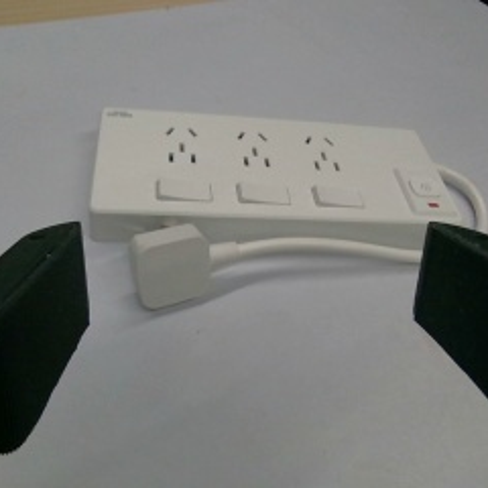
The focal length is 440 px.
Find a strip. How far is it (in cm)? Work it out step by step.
Location: (271, 177)
Edge pixels: (95, 174), (445, 185)
Span in the image = sqrt((445 - 95)^2 + (185 - 174)^2) = 350 px
True span: about 20.4 cm
Distance = focal length * true span / span in the image = 440 * 20.4 / 350 = 25.6 cm
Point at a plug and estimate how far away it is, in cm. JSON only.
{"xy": [169, 267], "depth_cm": 20.4}
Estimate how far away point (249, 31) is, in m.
0.396
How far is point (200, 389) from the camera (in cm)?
19.6
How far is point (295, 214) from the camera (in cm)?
23.7
